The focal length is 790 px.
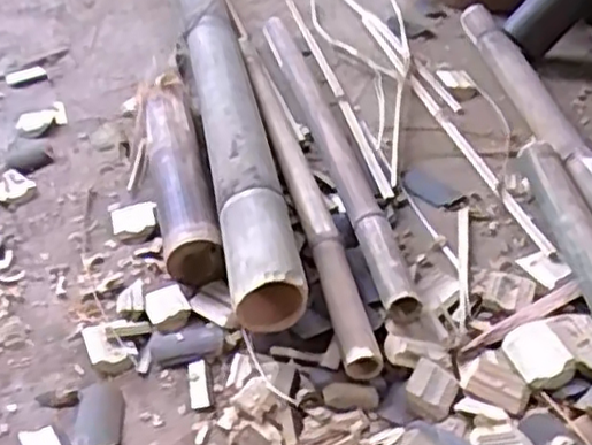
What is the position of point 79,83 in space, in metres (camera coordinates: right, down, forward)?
(-0.314, -0.202, 1.124)

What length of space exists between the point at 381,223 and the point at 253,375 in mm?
209

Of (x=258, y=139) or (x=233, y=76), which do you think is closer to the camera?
(x=258, y=139)

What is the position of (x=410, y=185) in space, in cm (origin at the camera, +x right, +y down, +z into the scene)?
(13.2, -4.2, 91.9)

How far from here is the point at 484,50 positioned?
3.616 feet

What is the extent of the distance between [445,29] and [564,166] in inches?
16.11

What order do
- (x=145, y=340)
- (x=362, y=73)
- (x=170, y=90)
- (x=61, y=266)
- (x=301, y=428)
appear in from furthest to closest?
(x=362, y=73), (x=170, y=90), (x=61, y=266), (x=145, y=340), (x=301, y=428)

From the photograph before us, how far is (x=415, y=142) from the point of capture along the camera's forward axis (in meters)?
0.986

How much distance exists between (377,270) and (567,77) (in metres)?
0.508

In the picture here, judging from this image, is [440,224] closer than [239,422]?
No

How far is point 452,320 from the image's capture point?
751mm

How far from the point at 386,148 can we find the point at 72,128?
406 mm

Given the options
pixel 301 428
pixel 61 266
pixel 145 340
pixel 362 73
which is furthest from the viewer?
pixel 362 73

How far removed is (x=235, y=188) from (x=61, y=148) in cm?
31.2

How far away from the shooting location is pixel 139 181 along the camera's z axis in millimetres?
913

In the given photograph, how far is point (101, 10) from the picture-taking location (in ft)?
4.303

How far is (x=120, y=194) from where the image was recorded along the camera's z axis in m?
0.905

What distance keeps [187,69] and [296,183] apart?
1.038 ft

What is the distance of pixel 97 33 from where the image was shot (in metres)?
1.222

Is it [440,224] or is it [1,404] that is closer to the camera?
[1,404]

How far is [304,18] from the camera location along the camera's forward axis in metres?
1.258

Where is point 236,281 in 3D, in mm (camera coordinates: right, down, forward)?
(-54, 53, 706)

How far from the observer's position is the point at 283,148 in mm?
912
